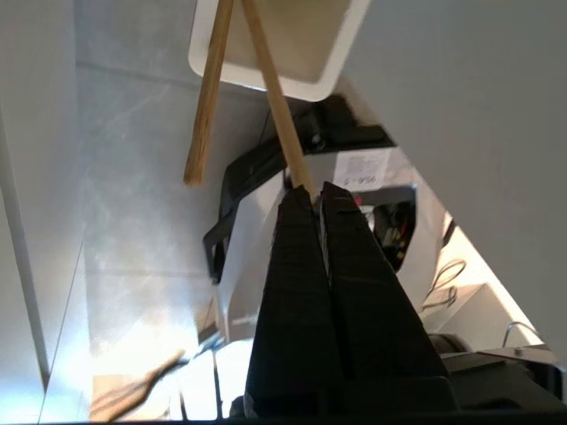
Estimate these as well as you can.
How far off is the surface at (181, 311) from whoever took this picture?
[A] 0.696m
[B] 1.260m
B
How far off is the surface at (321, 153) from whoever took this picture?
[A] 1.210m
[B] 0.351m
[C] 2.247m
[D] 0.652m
D
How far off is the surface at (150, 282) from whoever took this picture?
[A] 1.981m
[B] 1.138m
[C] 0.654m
B
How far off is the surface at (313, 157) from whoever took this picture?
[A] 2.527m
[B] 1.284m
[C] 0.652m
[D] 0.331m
C
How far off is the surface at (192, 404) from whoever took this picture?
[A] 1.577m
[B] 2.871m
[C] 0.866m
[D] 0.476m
A
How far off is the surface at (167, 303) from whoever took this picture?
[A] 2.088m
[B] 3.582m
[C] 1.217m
C
